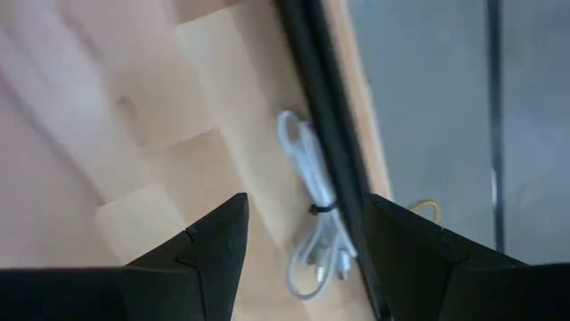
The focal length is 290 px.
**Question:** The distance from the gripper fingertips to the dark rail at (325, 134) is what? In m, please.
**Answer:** About 0.072 meters

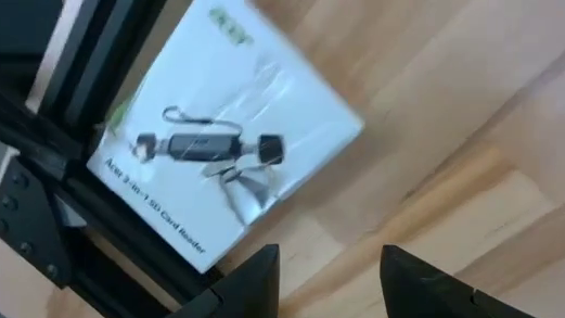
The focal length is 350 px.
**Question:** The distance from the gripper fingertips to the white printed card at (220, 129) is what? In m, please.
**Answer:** About 0.078 meters

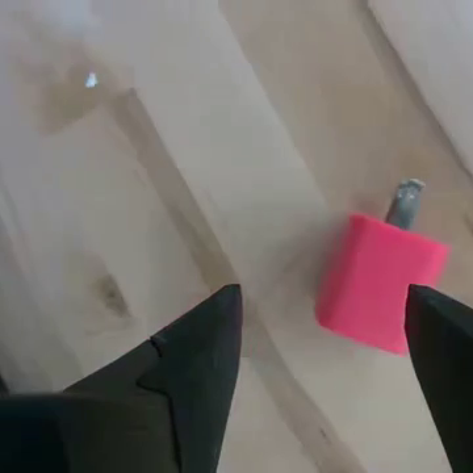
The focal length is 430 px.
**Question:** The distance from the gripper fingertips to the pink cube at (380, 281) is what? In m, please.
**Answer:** About 0.042 meters

